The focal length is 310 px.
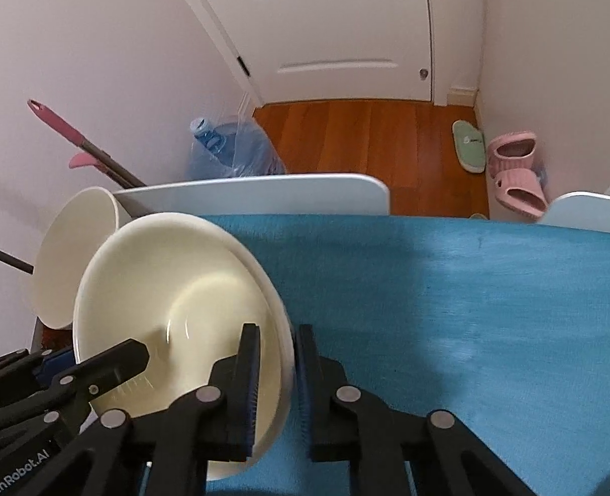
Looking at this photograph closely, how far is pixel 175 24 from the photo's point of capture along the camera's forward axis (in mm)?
717

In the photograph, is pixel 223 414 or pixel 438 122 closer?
pixel 223 414

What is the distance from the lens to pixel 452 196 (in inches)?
34.91

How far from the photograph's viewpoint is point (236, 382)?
0.084 metres

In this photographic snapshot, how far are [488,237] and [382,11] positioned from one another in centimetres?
95.6

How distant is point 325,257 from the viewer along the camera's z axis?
172 millimetres

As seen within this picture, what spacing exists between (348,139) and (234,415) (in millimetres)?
1104

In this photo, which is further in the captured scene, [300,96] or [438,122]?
[300,96]

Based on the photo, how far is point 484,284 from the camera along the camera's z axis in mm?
143

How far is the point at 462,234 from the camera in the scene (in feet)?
0.503

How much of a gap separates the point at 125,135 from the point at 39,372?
0.712 meters

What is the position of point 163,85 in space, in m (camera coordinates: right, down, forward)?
(-0.400, -0.482, 0.740)

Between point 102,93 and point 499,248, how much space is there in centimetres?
80.2

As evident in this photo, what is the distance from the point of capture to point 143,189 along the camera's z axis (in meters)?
0.191

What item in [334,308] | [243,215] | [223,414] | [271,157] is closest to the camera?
[223,414]

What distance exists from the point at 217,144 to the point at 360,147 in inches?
21.44

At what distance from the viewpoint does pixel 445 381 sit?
13.4cm

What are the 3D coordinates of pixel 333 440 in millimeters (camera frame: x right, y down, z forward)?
(8, 47, 65)

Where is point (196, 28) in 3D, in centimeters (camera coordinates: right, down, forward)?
(-34.7, -75.5, 80.8)

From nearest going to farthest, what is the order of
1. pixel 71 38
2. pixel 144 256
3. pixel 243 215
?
pixel 144 256 < pixel 243 215 < pixel 71 38

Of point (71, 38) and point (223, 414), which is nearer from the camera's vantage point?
point (223, 414)

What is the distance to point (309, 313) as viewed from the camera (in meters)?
0.164

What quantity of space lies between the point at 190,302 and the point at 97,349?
0.196 ft
